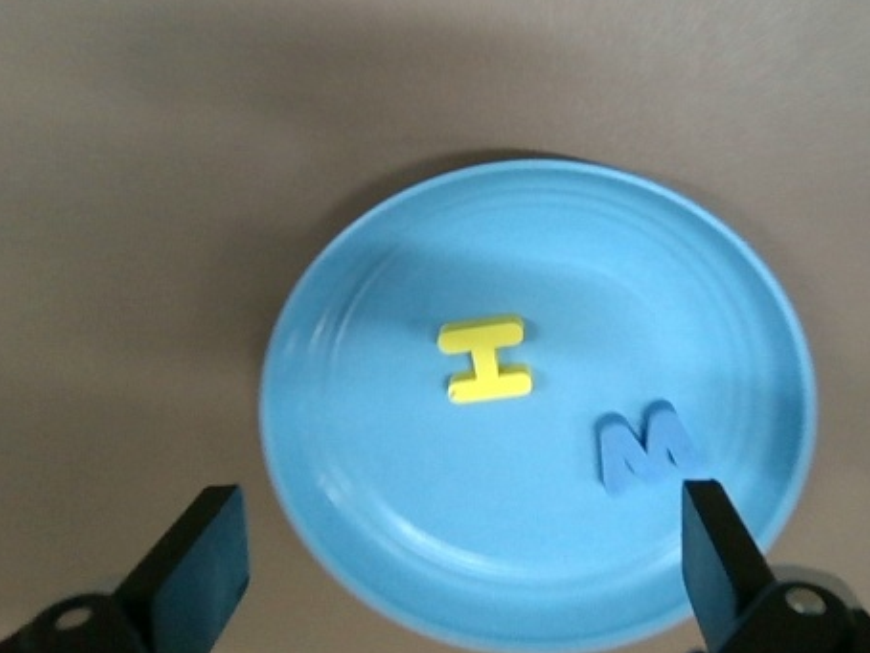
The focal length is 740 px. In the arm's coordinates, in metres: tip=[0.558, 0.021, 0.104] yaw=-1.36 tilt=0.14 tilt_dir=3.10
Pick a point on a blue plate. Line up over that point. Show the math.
Blue plate: pixel (378, 527)
Where the gripper would land: (492, 307)
Error right in the picture ≈ -0.046 m
Error up in the picture ≈ -0.090 m
Picture right, in the arm's axes = (cos(yaw), sin(yaw)) = (cos(-1.36), sin(-1.36)) = (0.209, -0.978)
Picture up, in the arm's axes = (-sin(yaw), cos(yaw)) = (0.978, 0.209)
Move = error right × picture right + error up × picture up = -0.046 × (0.209, -0.978) + (-0.090) × (0.978, 0.209) = (-0.098, 0.026) m
Target = tip + move = (0.558, 0.021) + (-0.098, 0.026) = (0.460, 0.047) m
Length of the move = √((-0.098)² + 0.026²) = 0.101 m
Lined up already (within 0.02 m)? 0.101 ≥ 0.02, so no
